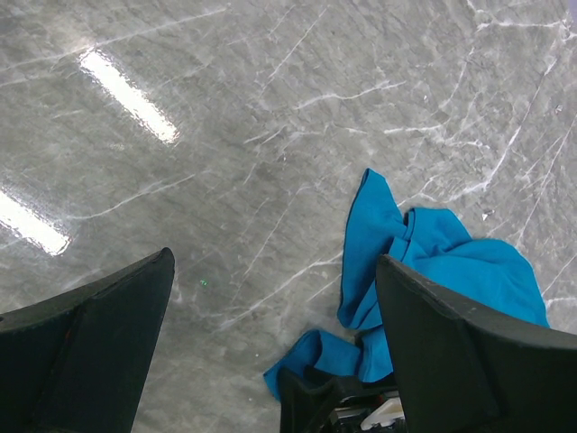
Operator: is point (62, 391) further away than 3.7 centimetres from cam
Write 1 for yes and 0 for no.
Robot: 1
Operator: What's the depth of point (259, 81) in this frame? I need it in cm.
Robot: 29.1 centimetres
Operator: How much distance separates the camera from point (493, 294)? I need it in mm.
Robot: 418 millimetres
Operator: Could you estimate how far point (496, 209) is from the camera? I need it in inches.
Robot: 17.9 inches
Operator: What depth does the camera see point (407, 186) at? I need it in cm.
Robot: 38.0 centimetres
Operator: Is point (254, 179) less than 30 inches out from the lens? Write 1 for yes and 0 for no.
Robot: 1
